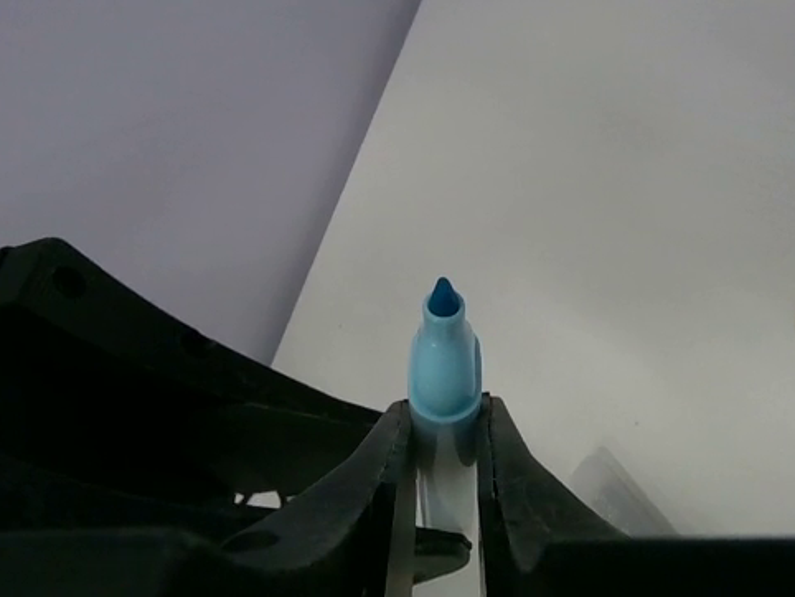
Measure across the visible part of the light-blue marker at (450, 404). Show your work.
Real span ~ 1.4 cm
Endpoints: (409, 404), (480, 404)
Span in pixels = 480 - 409 = 71 px
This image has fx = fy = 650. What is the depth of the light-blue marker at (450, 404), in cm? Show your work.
Distance from the camera = focal length * real span / span in pixels = 650 * 1.4 / 71 = 12.8 cm
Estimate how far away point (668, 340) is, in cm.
32.8
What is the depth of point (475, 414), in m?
0.129
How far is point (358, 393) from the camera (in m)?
0.544
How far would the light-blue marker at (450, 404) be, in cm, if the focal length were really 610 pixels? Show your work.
Distance from the camera = focal length * real span / span in pixels = 610 * 1.4 / 71 = 12.0 cm
